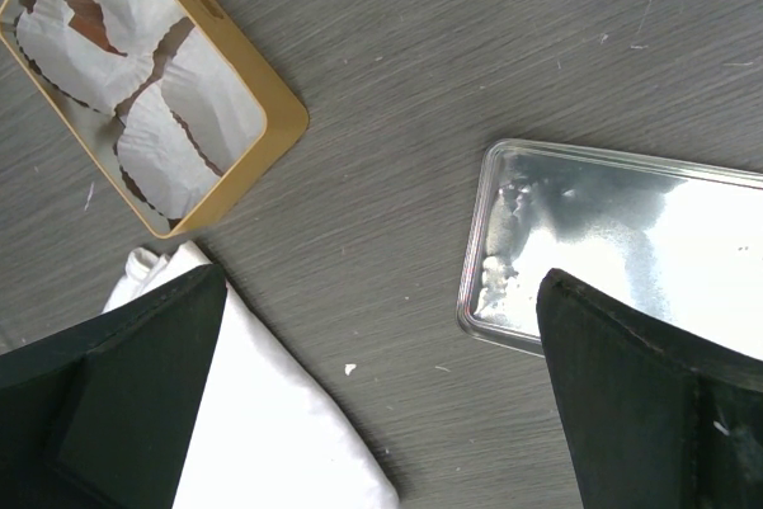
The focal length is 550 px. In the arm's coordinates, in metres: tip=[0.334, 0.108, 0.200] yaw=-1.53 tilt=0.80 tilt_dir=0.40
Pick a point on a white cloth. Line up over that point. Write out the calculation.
White cloth: pixel (279, 456)
Spot straight below the gripper: (488, 203)
Error right in the picture ≈ -0.135 m
Error up in the picture ≈ -0.179 m
Picture right, in the arm's axes = (cos(yaw), sin(yaw)) = (cos(-1.53), sin(-1.53)) = (0.041, -0.999)
Picture up, in the arm's axes = (-sin(yaw), cos(yaw)) = (0.999, 0.041)
Move = error right · picture right + error up · picture up = -0.135 · (0.041, -0.999) + (-0.179) · (0.999, 0.041) = (-0.184, 0.128) m
Goal = tip + move = (0.334, 0.108) + (-0.184, 0.128) = (0.150, 0.236) m
Length of the move = √((-0.184)² + 0.128²) = 0.224 m
Lined up before the move (within 0.02 m)? 0.224 ≥ 0.02, so no
